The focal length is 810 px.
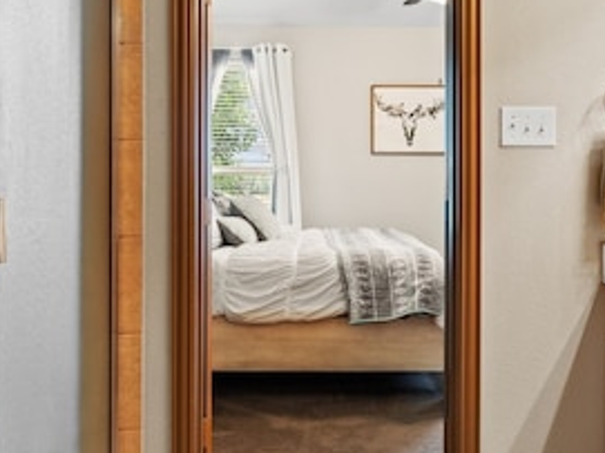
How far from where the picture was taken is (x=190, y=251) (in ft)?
7.82

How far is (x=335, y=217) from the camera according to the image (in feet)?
23.1

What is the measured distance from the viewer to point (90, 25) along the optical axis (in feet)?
6.95

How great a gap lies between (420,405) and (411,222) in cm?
306

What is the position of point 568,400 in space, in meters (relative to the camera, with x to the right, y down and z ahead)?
(0.80, 0.52, 2.37)

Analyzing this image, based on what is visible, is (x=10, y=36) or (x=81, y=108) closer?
(x=10, y=36)

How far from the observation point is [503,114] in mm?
2371

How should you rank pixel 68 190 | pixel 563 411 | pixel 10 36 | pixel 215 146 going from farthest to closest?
pixel 215 146
pixel 563 411
pixel 68 190
pixel 10 36

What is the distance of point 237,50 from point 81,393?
17.3 feet

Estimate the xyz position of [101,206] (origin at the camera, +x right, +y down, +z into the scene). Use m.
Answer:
(-0.55, -0.05, 2.23)

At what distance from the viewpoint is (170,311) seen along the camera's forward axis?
7.84 ft

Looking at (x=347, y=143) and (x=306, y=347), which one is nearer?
(x=306, y=347)

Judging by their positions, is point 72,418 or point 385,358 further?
point 385,358

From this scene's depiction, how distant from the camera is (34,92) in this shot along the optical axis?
5.60ft

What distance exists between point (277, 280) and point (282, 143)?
114 inches

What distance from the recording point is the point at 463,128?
237cm

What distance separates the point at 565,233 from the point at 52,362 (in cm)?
148

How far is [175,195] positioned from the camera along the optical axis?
2.39 meters

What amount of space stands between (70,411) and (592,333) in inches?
58.8

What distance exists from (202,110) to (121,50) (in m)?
0.28

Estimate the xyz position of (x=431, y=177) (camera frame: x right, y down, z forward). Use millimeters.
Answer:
(1134, -424, 7038)

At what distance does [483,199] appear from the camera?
238cm

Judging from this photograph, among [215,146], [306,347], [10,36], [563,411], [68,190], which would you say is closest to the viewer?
[10,36]
